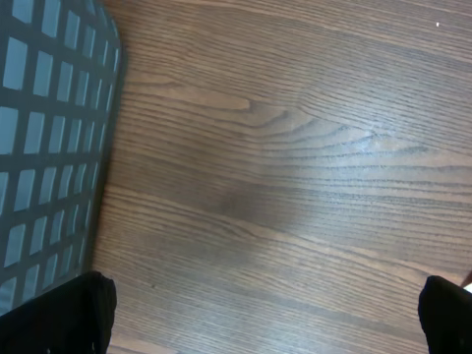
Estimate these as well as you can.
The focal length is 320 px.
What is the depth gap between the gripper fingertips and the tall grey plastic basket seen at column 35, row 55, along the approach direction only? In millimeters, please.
Roughly 131mm ahead of the tips.
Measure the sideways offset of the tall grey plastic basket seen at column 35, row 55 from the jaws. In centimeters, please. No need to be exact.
It comes to 14cm left.
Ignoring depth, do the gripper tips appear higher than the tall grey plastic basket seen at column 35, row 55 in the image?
No.
